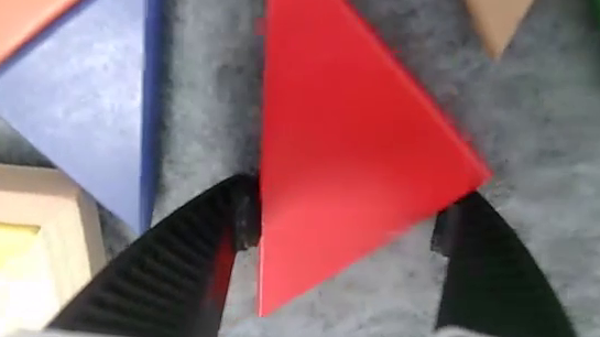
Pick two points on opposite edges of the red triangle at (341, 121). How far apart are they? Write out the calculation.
Actual size ≈ 3.8 cm
Edges: (263, 120), (449, 123)
Size in pixels = √((449 - 263)² + (123 - 120)²) = 186 px
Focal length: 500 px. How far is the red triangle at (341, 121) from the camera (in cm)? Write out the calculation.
Distance from the camera = focal length · actual size / size in pixels = 500 · 3.8 / 186 = 10.2 cm
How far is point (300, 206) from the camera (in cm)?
11.4
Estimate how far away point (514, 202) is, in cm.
11.6
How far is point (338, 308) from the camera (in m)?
0.134
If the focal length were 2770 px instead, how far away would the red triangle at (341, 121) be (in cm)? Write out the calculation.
Distance from the camera = focal length · actual size / size in pixels = 2770 · 3.8 / 186 = 56.6 cm
